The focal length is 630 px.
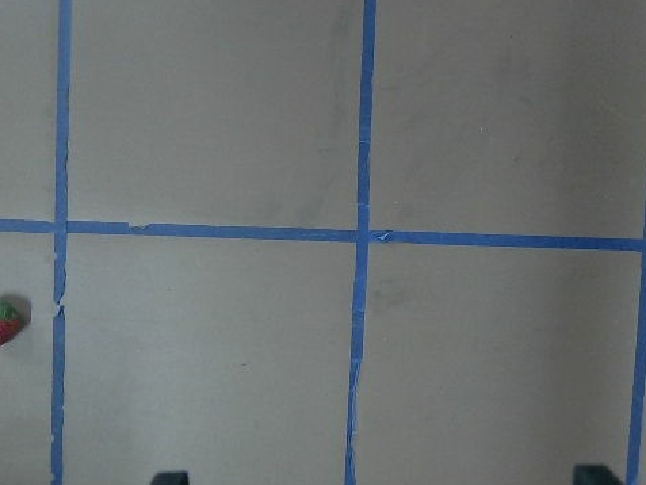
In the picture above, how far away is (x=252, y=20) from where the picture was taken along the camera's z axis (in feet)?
1.65

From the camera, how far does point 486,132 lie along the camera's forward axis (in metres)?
0.51

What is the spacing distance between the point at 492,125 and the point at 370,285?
162 millimetres

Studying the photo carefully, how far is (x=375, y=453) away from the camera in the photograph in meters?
0.52

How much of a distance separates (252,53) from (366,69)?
0.09m

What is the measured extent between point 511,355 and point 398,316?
0.10m

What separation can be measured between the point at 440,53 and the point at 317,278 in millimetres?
206

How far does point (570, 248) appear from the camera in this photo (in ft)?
1.68

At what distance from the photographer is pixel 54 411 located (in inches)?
20.17

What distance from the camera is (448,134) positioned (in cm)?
50.9

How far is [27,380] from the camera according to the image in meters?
0.51

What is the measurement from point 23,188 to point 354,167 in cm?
26.5

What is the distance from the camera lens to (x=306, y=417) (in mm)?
515

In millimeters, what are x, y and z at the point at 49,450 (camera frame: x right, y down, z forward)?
(-224, 171, 513)

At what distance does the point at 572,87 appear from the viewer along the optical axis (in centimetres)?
50.8

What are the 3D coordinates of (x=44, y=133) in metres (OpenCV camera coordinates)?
(-0.222, -0.087, 0.505)

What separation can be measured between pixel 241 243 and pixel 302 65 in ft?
0.49

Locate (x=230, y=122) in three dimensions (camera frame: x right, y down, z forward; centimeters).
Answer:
(-7.4, -9.6, 50.6)
